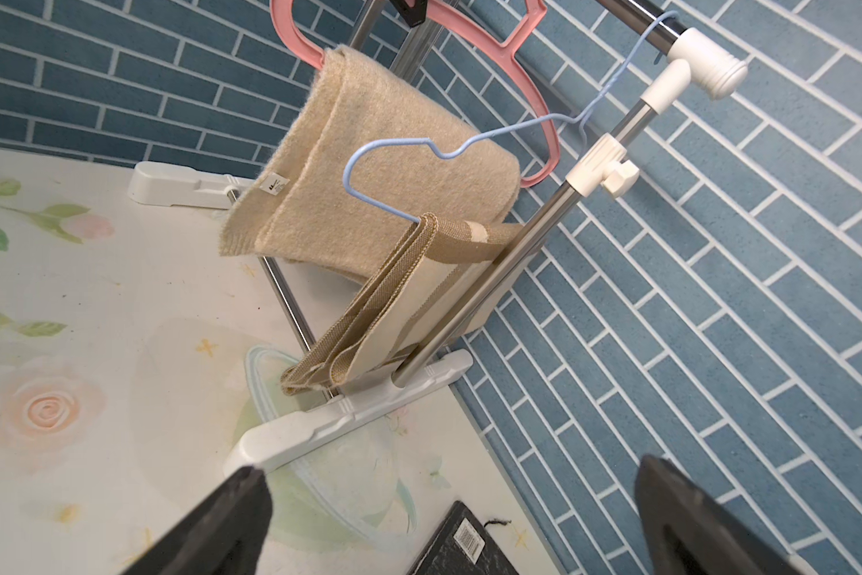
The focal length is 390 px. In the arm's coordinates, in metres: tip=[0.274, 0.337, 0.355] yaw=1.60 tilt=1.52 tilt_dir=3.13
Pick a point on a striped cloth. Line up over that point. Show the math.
Striped cloth: at (394, 305)
Where the gripper would land: below the picture
Error right in the picture ≈ 0.029 m
Error up in the picture ≈ 0.209 m
Picture right, in the arm's axes = (cos(yaw), sin(yaw)) = (cos(1.60), sin(1.60)) = (-0.029, 1.000)
Picture up, in the arm's axes = (-sin(yaw), cos(yaw)) = (-1.000, -0.029)
Move = error right * picture right + error up * picture up = 0.029 * (-0.029, 1.000) + 0.209 * (-1.000, -0.029) = (-0.210, 0.023) m
Goal = tip + move = (0.274, 0.337) + (-0.210, 0.023) = (0.064, 0.360) m
Distance to move = sqrt((-0.210)^2 + 0.023^2) = 0.211 m
Lined up to begin with (within 0.02 m)? 0.211 >= 0.02, so no
